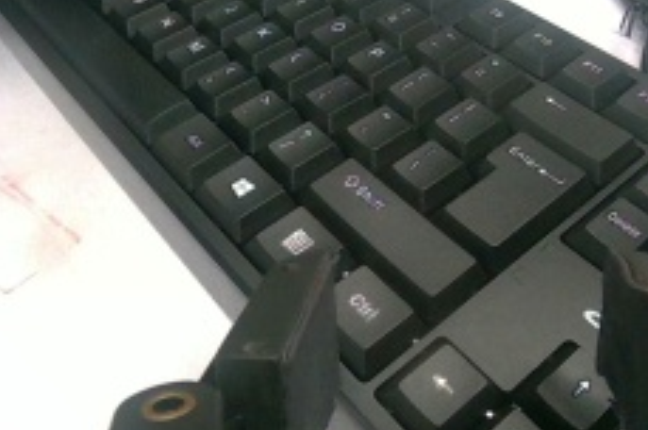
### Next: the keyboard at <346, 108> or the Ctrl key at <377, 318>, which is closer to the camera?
The Ctrl key is nearer the lens.

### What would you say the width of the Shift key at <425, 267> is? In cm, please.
About 1.7 centimetres.

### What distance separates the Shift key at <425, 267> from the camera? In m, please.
I'd say 0.137 metres.

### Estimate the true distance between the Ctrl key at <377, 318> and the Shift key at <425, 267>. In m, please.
About 0.016 metres.

